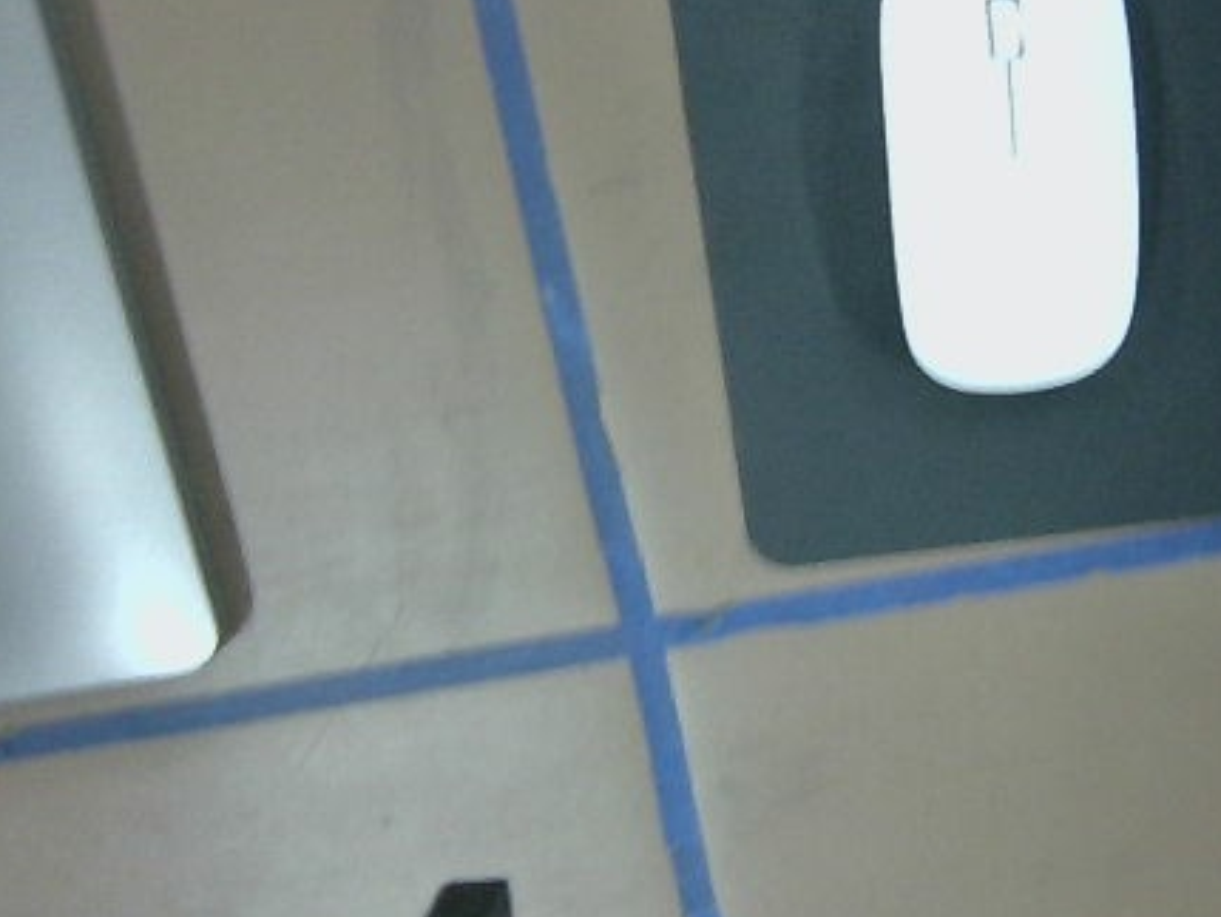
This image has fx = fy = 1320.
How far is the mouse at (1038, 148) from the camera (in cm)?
30.3
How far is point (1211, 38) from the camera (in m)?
0.323
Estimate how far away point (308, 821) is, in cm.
36.6
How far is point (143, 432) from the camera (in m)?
0.337
